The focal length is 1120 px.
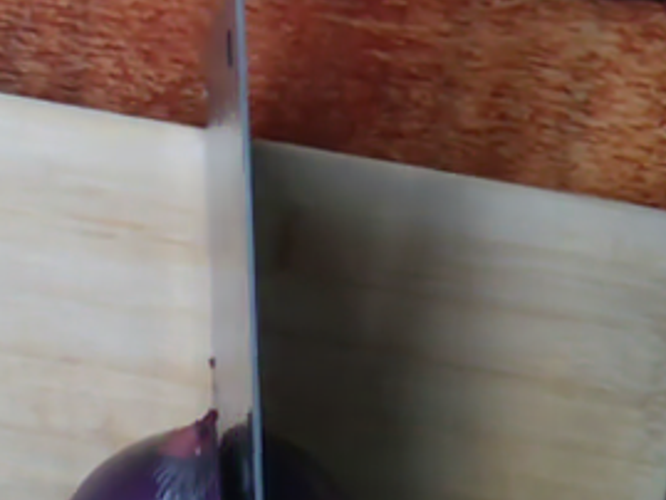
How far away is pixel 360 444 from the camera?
13.53 inches

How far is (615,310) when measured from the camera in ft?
1.137

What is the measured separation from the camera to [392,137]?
0.360m

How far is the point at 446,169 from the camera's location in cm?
36.1

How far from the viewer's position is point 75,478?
13.41 inches

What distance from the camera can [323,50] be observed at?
0.359 m

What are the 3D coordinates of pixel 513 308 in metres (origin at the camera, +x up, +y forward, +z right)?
(-0.018, 0.345, 0.055)

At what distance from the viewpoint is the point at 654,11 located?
0.364 metres

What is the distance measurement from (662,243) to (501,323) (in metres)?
0.054

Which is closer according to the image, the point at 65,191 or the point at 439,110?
the point at 65,191

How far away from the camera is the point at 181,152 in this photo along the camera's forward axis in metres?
0.341

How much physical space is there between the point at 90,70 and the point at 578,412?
18.7cm

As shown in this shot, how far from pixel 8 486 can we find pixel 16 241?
0.076 meters

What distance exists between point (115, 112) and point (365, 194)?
3.35 inches

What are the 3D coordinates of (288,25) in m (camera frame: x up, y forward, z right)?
(0.071, 0.359, -0.014)

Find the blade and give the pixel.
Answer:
[241, 253]

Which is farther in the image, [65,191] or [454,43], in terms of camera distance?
[454,43]
